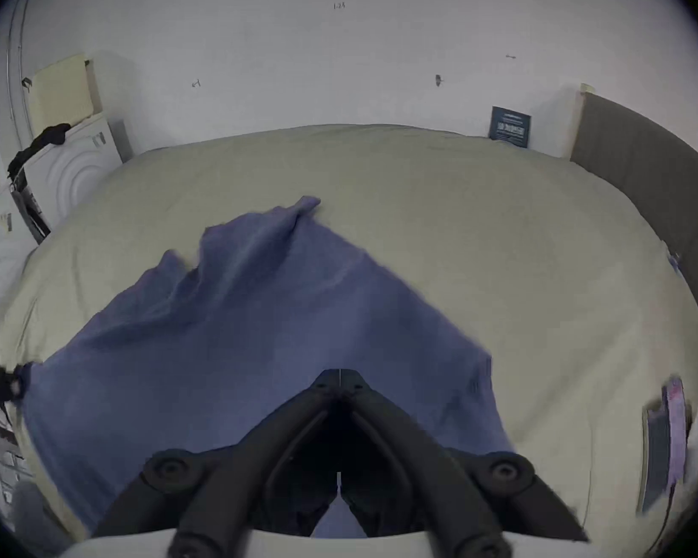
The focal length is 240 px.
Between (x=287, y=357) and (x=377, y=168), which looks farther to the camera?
(x=377, y=168)

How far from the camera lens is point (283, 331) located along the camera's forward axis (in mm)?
202

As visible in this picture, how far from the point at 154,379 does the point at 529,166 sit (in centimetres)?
81.2

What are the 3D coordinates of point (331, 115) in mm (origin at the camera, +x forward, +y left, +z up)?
(757, 63, 603)

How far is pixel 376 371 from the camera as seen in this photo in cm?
17.4

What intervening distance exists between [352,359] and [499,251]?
222 millimetres

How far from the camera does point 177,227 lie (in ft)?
1.043

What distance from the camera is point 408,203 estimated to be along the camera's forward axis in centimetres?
33.4

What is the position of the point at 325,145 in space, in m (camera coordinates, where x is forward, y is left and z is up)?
(0.544, 0.058, 0.336)

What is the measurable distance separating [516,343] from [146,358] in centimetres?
35.4

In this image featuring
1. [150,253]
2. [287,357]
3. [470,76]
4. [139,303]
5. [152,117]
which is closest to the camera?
[287,357]

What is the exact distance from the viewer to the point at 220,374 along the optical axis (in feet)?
0.574

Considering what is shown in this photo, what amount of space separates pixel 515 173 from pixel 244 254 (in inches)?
22.34

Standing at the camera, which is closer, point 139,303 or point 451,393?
point 451,393

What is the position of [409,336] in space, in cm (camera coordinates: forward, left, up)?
(19.4, -5.0, -4.8)

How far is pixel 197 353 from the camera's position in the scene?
7.28 inches

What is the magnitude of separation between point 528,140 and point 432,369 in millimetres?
1025

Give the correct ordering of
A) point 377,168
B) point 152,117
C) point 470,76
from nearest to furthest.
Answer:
point 377,168 → point 470,76 → point 152,117

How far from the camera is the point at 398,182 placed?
382 mm

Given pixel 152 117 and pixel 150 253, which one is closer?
pixel 150 253

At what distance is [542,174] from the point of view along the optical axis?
0.437 metres

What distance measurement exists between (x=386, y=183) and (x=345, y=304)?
254mm

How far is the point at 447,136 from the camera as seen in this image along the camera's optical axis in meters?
0.627
